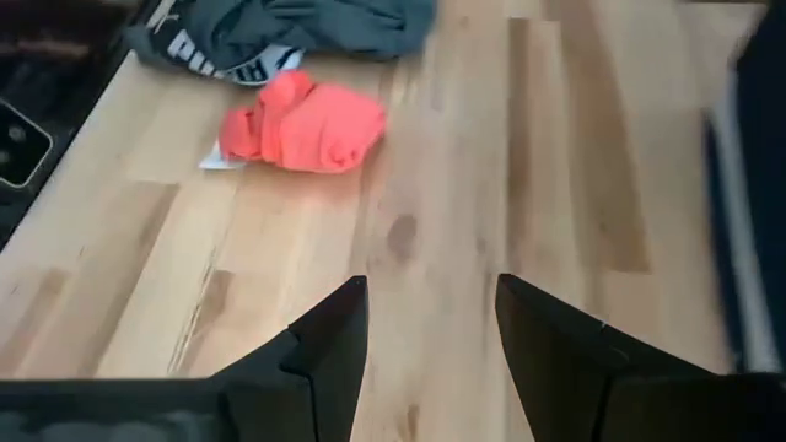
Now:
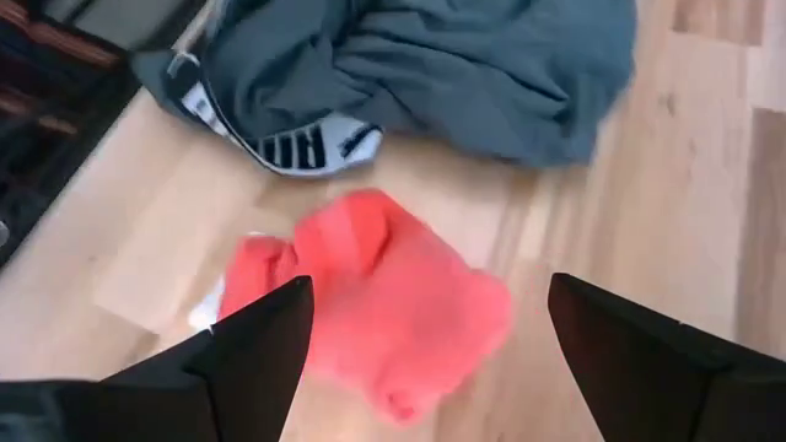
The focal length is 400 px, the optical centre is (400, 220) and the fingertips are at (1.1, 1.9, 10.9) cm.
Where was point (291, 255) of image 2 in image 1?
[261, 105]
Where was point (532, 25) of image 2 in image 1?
out of view
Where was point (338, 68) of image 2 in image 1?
[267, 11]
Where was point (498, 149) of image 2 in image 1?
[368, 45]
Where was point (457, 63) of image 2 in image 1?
[334, 3]
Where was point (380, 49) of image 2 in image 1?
[289, 2]
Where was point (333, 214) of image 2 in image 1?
[280, 80]
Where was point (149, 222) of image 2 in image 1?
[155, 129]
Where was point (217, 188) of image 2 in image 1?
[199, 103]
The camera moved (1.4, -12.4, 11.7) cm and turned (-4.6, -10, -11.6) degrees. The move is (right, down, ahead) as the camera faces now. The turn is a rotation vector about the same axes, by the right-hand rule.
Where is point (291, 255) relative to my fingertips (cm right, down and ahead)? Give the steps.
Same point in image 1: (261, 105)
Lens distortion: small
With the camera's turn undone = (261, 105) rotated by (4.6, 10, 11.6) degrees = (361, 56)
Shift in y = 56 − 255 = -199 px
Pixels from centre = 56 − 220 = -164 px
Depth = (focal length × move down − pixels from centre × move ahead) ÷ shift = (400 × (-12.4) − (-164) × 11.7) ÷ (-199) = (-4960 − (-1918.8)) ÷ (-199) = -3041.2 ÷ (-199) = 15.3 cm
Right of the camera = (x − centre x) × depth ÷ focal length = (291 − 400) × 15.3 ÷ 400 = -4.2 cm
Down from the camera = (y − centre y) × depth ÷ focal length = (255 − 220) × 15.3 ÷ 400 = 1.3 cm
From the fingertips = (right, down, depth) − fingertips = (-4.2, 1.3, 15.3) − (1.1, 1.9, 10.9) = (-5.3, -0.6, 4.4) cm
Between the fingers? no
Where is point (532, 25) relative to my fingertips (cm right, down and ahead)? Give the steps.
Same point in image 1: out of view, so can't triangulate
Estimated depth ≈ 19.2 cm
Right of the camera ≈ 6.4 cm
Down from the camera ≈ -9.5 cm
From the fingertips = (right, down, depth) − fingertips = (6.4, -9.5, 19.2) − (1.1, 1.9, 10.9) = (5.3, -11.4, 8.3) cm
Between the fingers? no
